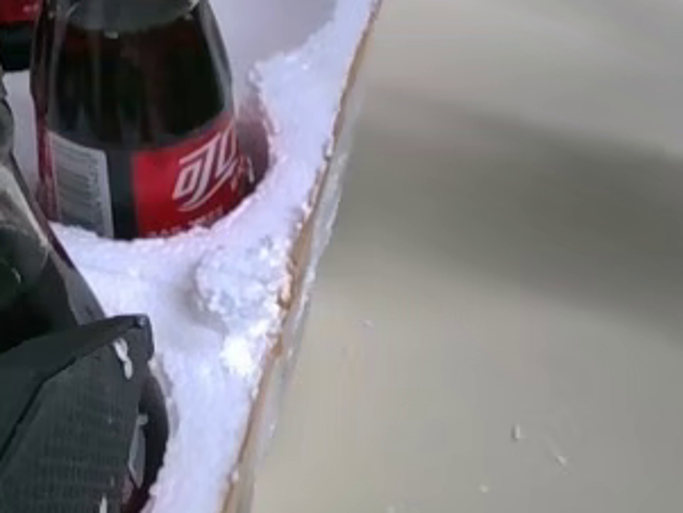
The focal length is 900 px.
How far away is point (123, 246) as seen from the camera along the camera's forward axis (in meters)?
0.202

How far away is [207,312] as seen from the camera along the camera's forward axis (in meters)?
0.186

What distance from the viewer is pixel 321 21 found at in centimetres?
26.6

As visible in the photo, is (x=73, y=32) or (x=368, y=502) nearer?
(x=73, y=32)

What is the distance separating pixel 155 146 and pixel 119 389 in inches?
4.60

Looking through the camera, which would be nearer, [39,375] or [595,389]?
[39,375]

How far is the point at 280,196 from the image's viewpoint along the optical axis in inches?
8.36

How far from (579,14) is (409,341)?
0.798 ft

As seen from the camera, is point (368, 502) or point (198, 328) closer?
point (198, 328)

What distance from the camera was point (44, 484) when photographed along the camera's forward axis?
0.072 m

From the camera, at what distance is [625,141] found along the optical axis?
0.394 meters

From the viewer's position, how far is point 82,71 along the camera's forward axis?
0.632 feet

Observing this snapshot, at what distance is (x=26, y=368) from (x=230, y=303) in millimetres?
106

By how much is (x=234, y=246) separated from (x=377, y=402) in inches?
4.14

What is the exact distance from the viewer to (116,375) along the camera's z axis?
9.3 cm

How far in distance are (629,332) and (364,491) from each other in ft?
0.390

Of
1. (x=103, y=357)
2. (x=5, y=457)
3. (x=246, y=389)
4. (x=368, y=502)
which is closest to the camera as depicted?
(x=5, y=457)

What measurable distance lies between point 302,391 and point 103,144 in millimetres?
116

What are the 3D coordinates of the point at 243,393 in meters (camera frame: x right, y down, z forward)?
(-0.019, 0.027, 0.178)

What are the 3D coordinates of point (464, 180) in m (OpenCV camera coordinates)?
(0.049, -0.030, 0.360)

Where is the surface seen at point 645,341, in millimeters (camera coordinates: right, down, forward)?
(108, 30, 316)

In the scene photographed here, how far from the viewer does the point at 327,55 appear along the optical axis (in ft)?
0.815

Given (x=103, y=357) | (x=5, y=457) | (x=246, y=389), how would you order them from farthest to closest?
(x=246, y=389), (x=103, y=357), (x=5, y=457)
